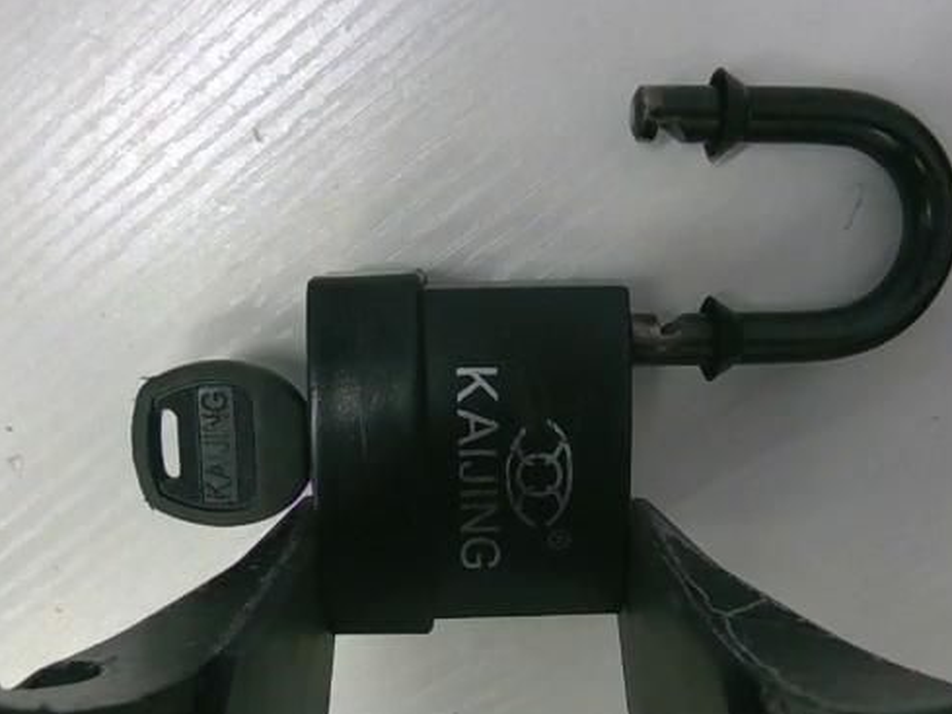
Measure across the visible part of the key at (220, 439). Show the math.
Physical span ~ 2.6 cm
Edge pixels: (220, 362), (220, 524)
Apparent span = 524 - 362 = 162 px
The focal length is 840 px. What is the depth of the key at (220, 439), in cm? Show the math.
Depth = focal length * physical span / apparent span = 840 * 2.6 / 162 = 13.5 cm
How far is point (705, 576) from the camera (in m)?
0.104
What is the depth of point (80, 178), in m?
0.140
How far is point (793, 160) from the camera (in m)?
0.135
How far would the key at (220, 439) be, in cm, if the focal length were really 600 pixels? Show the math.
Depth = focal length * physical span / apparent span = 600 * 2.6 / 162 = 9.6 cm
